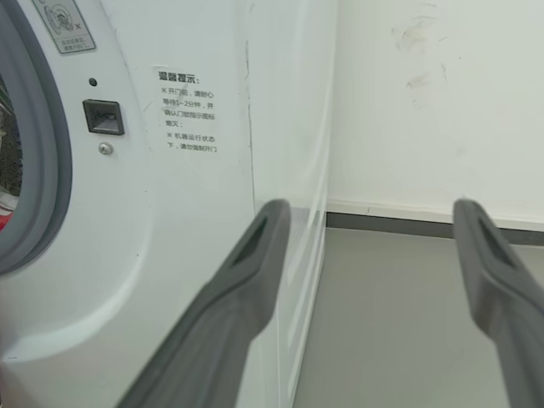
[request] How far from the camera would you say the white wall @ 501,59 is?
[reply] about 721 millimetres
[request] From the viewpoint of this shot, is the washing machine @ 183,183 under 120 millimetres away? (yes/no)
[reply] no
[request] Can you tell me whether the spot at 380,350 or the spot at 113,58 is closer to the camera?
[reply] the spot at 113,58
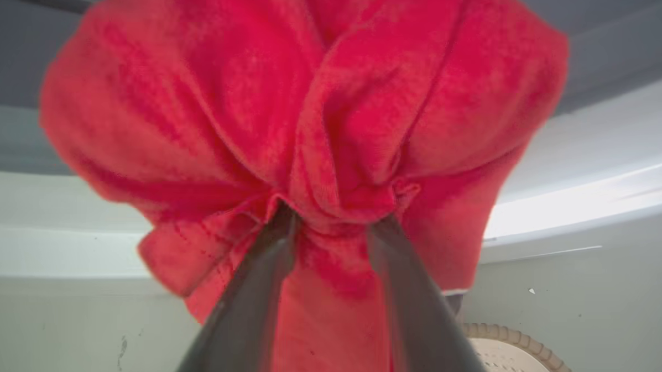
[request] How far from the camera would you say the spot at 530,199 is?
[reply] about 130 millimetres
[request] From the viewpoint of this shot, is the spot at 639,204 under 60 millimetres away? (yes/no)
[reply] no
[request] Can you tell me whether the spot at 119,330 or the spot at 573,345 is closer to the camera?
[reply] the spot at 573,345
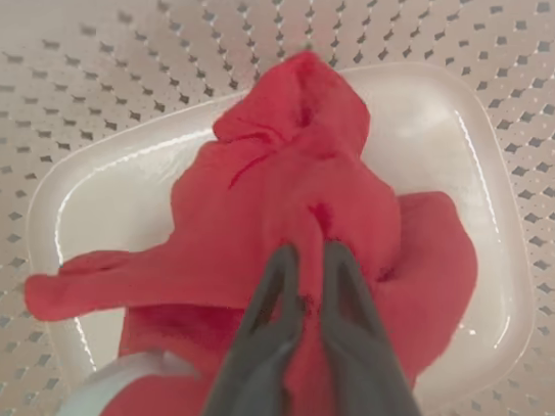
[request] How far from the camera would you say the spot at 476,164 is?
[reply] about 274 millimetres
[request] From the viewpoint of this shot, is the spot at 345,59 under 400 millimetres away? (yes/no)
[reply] yes
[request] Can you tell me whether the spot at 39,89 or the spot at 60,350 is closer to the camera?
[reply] the spot at 39,89
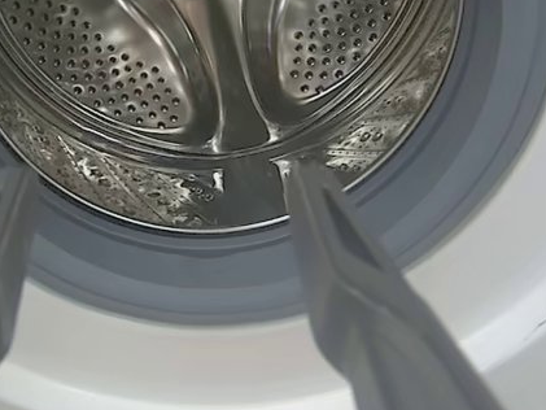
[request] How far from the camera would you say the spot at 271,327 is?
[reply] about 415 millimetres
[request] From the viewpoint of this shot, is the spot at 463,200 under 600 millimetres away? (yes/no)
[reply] yes
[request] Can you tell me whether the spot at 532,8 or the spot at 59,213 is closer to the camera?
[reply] the spot at 532,8
